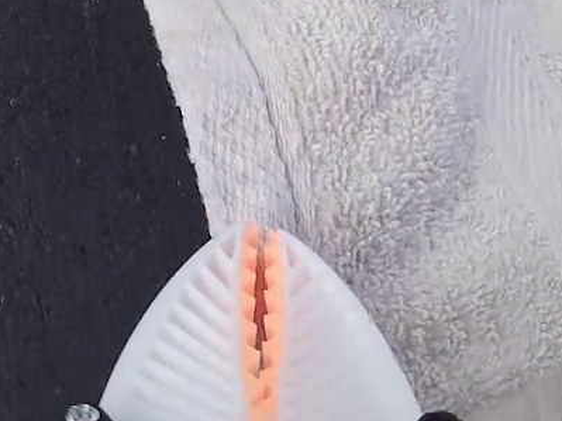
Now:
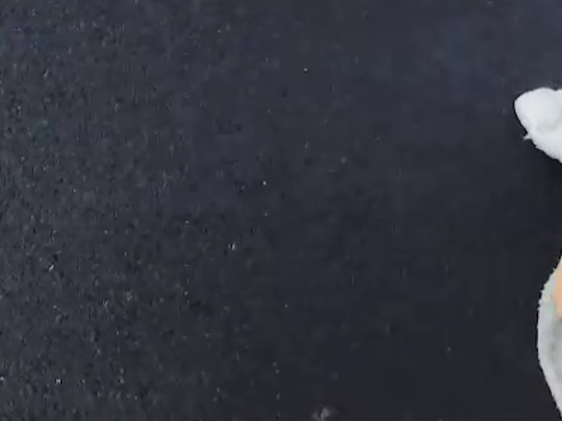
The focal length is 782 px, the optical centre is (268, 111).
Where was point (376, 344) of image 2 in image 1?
out of view
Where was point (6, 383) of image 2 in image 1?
out of view
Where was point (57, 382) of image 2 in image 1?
out of view
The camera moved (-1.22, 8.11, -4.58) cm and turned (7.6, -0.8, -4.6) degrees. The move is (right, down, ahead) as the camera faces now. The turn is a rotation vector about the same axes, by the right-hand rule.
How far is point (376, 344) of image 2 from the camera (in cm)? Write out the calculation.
Same point in image 1: out of view, so can't triangulate
Estimated depth ~ 18.5 cm
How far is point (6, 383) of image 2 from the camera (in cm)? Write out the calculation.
Same point in image 1: out of view, so can't triangulate
Estimated depth ~ 16.4 cm
